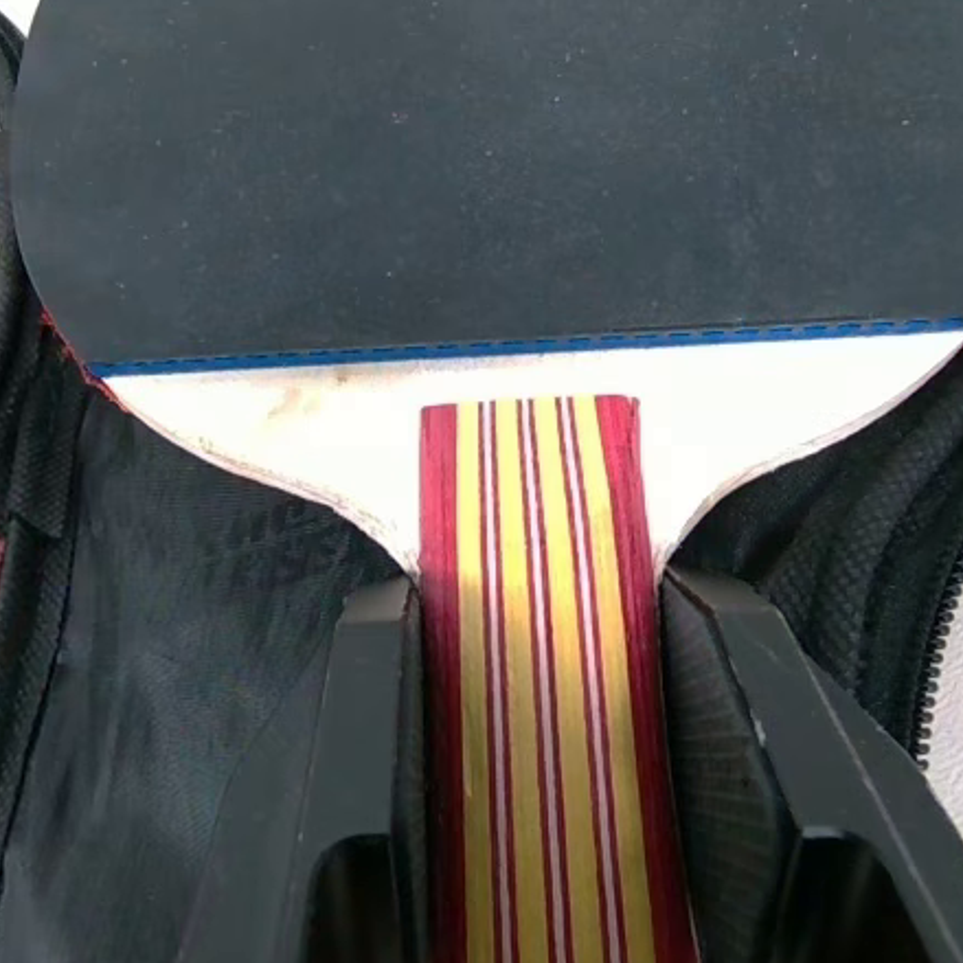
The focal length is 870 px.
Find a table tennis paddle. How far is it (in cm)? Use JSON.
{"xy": [527, 165], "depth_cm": 11.4}
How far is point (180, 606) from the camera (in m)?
0.131
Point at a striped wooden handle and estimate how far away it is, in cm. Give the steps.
Pixel: (540, 733)
Edges: (433, 726), (661, 715)
Apparent size = sqrt((661 - 433)^2 + (726 - 715)^2) = 228 px
True size ≈ 2.2 cm
Depth = focal length * true size / apparent size = 870 * 2.2 / 228 = 8.4 cm
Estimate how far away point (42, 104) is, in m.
0.124
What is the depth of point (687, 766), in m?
0.078
